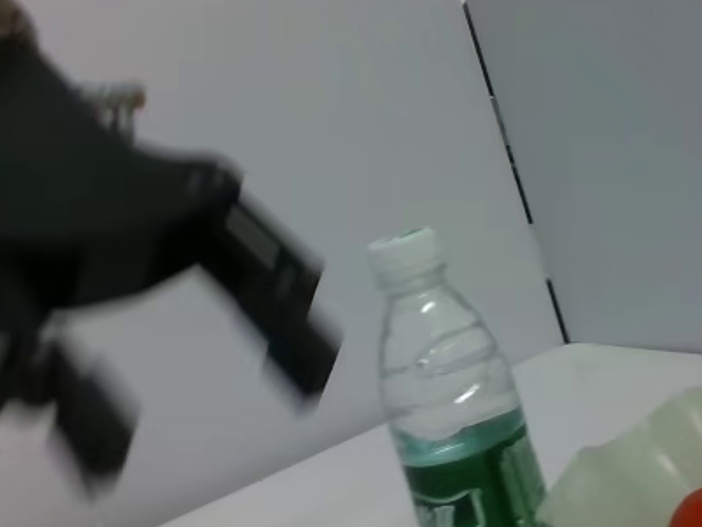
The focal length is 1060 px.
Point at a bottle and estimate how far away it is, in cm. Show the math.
Position in the image: (454, 449)
Opposite edges: (397, 452), (524, 414)
Apparent size = √((524 - 397)² + (452 - 414)²) = 133 px
True size ≈ 5.9 cm
Distance = focal length · true size / apparent size = 1060 · 5.9 / 133 = 47.0 cm
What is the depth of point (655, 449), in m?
0.503
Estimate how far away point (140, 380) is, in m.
0.800
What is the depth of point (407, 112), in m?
0.894
